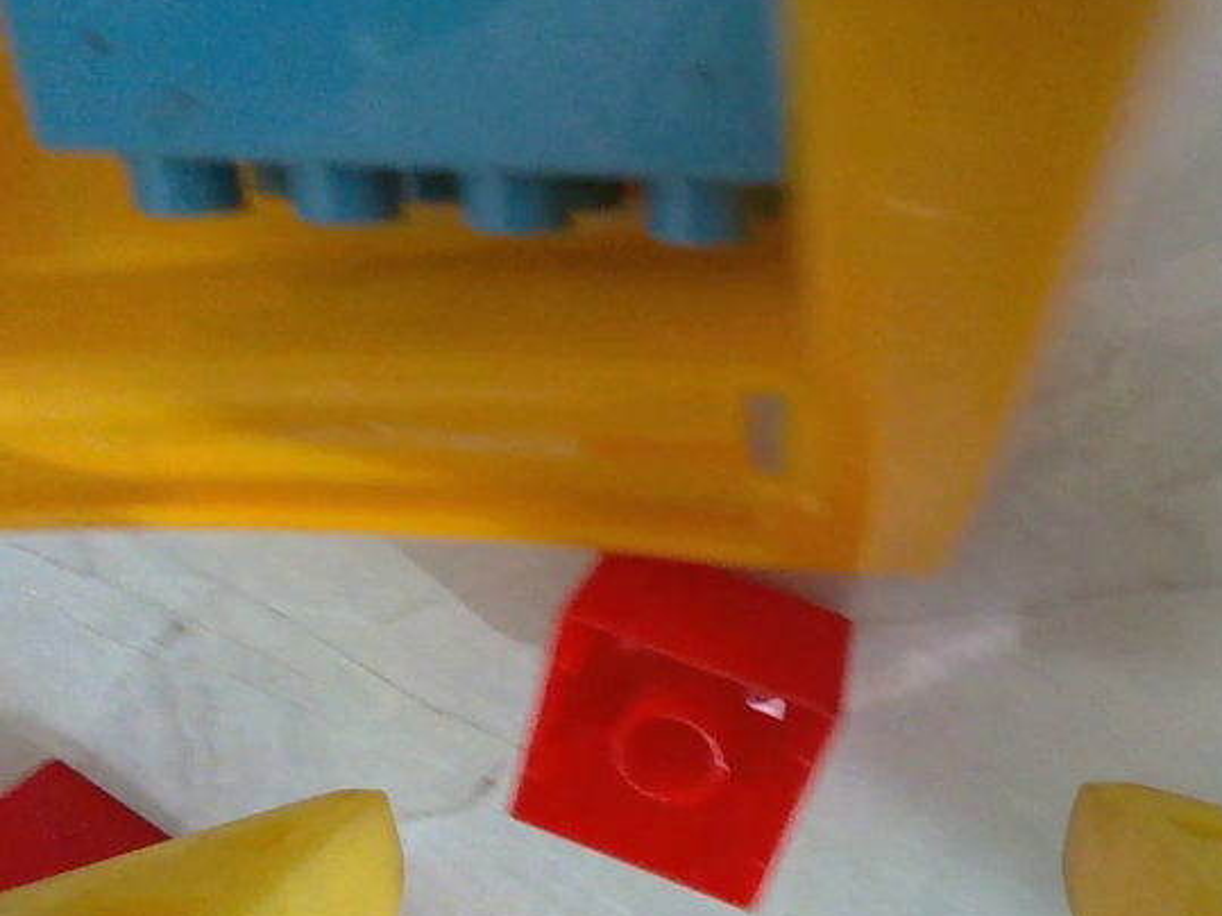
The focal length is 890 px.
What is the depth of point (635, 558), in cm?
10.5
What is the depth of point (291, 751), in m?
0.144
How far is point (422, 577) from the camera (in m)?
0.125
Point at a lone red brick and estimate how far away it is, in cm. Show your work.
Position in the image: (681, 722)
Endpoints: (624, 860), (735, 579)
Apparent size = √((735 - 624)² + (860 - 579)²) = 302 px
Physical size ≈ 3.6 cm
Depth = focal length × physical size / apparent size = 890 × 3.6 / 302 = 10.6 cm
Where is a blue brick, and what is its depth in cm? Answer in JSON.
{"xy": [386, 64], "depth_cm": 6.6}
